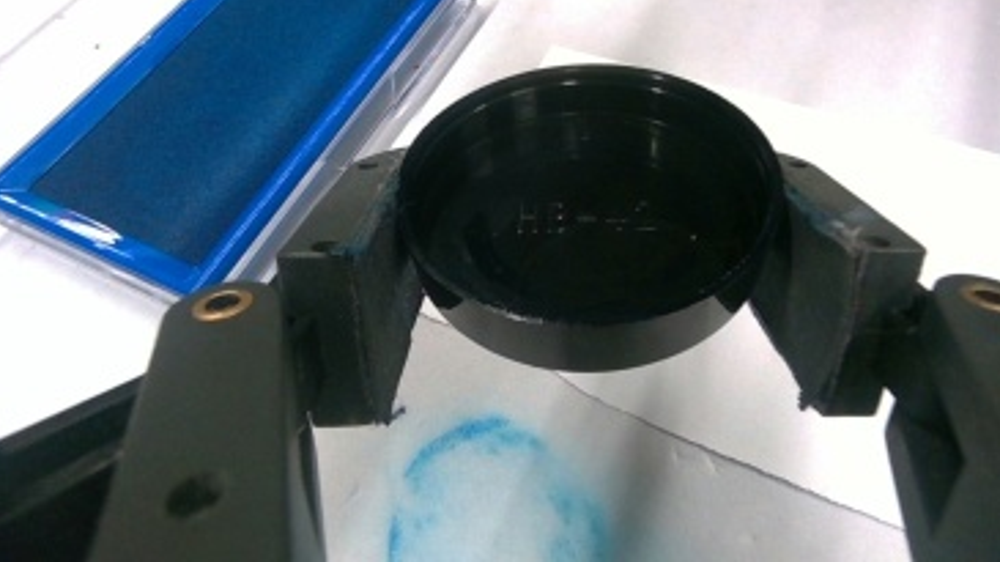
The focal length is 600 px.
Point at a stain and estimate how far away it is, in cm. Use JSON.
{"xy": [494, 500], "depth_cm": 12.7}
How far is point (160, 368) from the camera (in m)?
0.061
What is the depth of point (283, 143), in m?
0.167
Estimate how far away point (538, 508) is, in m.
0.126
